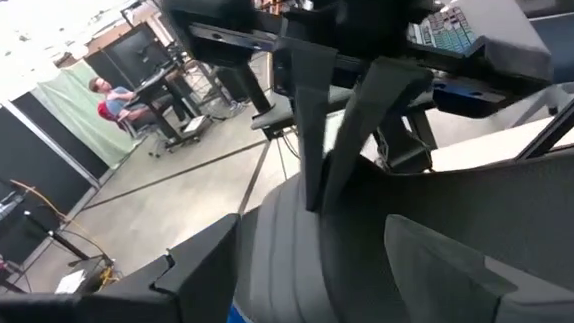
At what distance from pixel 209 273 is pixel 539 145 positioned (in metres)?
0.60

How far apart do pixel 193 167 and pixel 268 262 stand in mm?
3888

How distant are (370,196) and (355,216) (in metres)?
0.01

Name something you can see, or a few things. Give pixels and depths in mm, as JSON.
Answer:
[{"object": "person", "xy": [113, 99], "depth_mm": 4682}]

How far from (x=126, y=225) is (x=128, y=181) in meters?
1.35

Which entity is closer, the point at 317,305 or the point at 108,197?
the point at 317,305

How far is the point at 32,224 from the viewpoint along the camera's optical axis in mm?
2632

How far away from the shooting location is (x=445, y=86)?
178 millimetres

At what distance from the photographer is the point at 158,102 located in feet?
15.16

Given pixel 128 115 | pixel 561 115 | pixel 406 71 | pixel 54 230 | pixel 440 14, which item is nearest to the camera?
pixel 406 71

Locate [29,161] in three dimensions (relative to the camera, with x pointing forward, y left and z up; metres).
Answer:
(4.516, 3.645, -0.001)

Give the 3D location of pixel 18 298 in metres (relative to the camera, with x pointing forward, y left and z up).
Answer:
(0.034, 0.029, -0.015)

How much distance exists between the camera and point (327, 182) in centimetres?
15.8

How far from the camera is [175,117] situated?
16.589 ft

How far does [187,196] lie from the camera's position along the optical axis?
3378mm

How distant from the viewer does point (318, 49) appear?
151mm

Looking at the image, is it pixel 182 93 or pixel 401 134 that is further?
pixel 182 93

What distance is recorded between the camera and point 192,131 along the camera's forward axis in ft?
15.04
